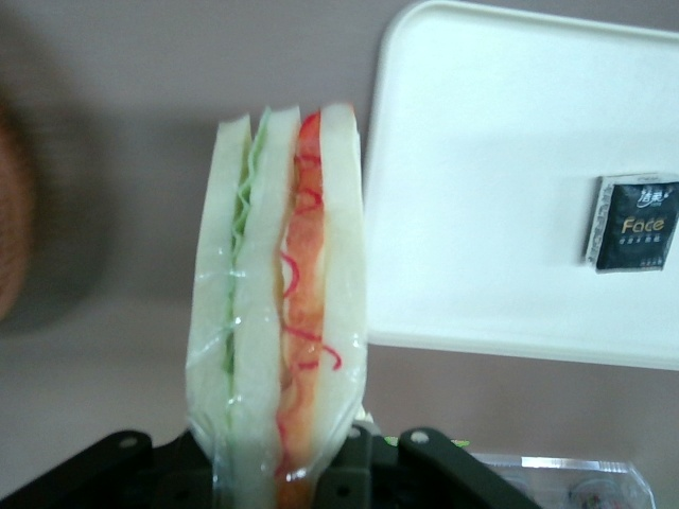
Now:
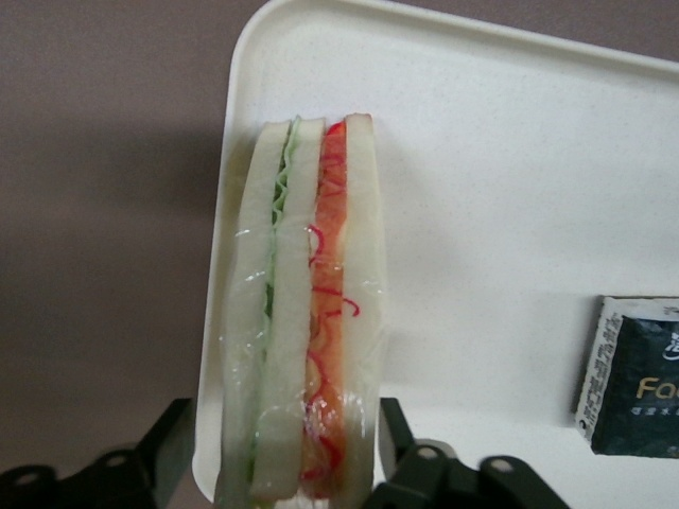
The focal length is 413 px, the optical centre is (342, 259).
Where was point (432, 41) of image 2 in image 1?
[498, 25]
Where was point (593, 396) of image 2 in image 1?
[596, 239]
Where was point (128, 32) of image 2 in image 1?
[310, 32]
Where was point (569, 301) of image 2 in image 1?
[580, 182]
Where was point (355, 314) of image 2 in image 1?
moved
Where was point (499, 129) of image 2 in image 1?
[538, 76]
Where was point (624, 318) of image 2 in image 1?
[614, 186]
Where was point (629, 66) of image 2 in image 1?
[616, 30]
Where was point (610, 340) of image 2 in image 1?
[606, 202]
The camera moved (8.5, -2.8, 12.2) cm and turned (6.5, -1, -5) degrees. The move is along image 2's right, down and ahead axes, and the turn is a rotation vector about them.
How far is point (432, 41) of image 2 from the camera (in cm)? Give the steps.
Match in image 1: (498, 25)
Lens distortion: small
Without the rotation = (498, 25) rotated by (-6.5, 1, 5) degrees = (515, 96)
Disparity in x = 515 - 432 = 83 px
Pixels from centre = 515 - 342 = 173 px
Depth = (focal length * move right - pixels from centre * move ahead) / disparity = (413 * 8.5 - 173 * 12.2) / 83 = (3510.5 - 2110.6) / 83 = 1399.9 / 83 = 16.9 cm
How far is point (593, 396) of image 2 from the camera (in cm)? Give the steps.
Match in image 1: (596, 239)
Lens distortion: small
Without the rotation = (596, 239) rotated by (-6.5, 1, 5) degrees = (606, 309)
Disparity in y = 309 - 396 = -87 px
Pixels from centre = 309 - 259 = 50 px
Depth = (focal length * move down - pixels from centre * move ahead) / disparity = (413 * (-2.8) - 50 * 12.2) / (-87) = (-1156.4 - 610) / (-87) = -1766.4 / (-87) = 20.3 cm
